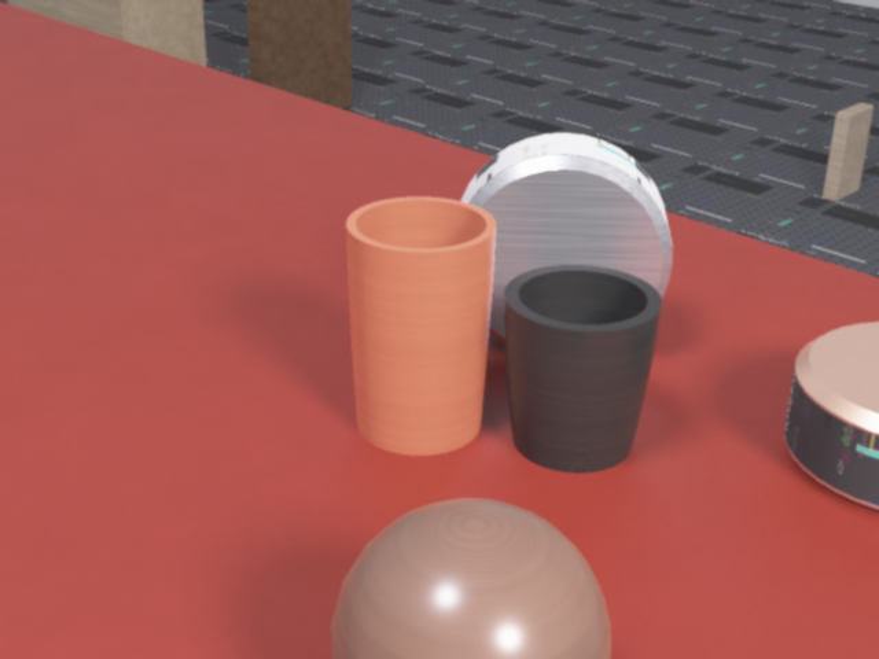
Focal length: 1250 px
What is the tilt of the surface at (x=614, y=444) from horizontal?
82°
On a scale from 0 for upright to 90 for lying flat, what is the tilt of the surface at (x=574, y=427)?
7°
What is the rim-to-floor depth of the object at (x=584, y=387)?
5.3 centimeters
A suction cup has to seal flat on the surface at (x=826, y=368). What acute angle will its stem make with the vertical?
0°
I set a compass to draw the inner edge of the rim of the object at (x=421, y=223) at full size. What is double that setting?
4.4 centimeters
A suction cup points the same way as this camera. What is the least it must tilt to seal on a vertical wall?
26°
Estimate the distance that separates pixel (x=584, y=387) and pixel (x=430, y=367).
5.2 centimeters
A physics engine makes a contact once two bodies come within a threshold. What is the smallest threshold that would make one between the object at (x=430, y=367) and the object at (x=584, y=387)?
0.5 centimeters
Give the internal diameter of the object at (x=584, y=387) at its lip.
4.3 centimeters
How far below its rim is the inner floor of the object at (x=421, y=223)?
7.3 centimeters
